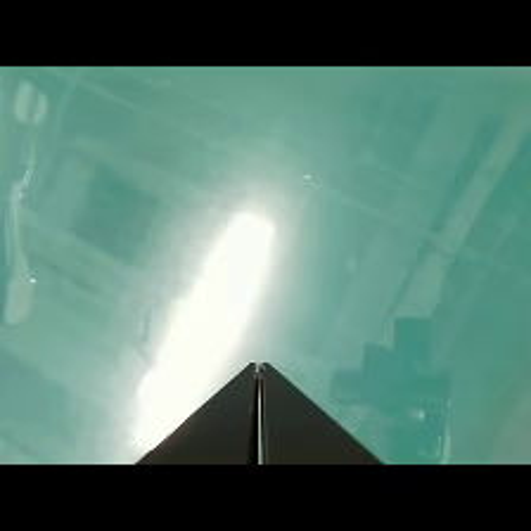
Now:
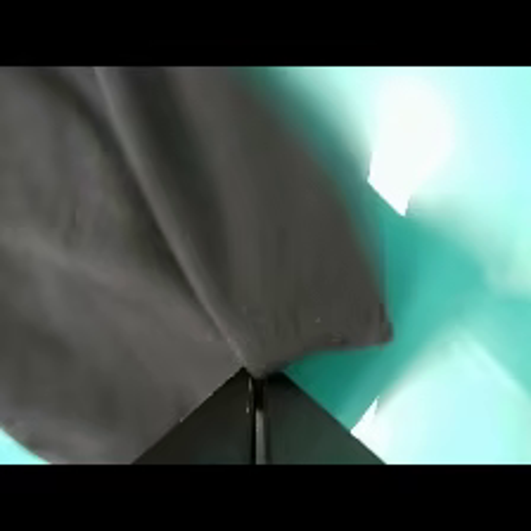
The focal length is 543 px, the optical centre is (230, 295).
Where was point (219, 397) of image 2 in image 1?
on the gripper
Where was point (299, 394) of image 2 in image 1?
on the gripper
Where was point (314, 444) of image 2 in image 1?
on the gripper
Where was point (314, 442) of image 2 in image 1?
on the gripper
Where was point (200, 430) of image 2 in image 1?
on the gripper
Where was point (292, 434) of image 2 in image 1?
on the gripper
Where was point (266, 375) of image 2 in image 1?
on the gripper
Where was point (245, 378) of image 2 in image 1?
on the gripper
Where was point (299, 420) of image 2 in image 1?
on the gripper
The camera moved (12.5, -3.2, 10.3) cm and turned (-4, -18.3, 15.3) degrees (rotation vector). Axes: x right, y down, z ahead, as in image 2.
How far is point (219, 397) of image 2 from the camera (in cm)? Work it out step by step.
In image 1: it moves with the camera, so can't triangulate
Depth ≈ 13.8 cm
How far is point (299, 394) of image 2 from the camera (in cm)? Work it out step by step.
In image 1: it moves with the camera, so can't triangulate
Depth ≈ 14.0 cm
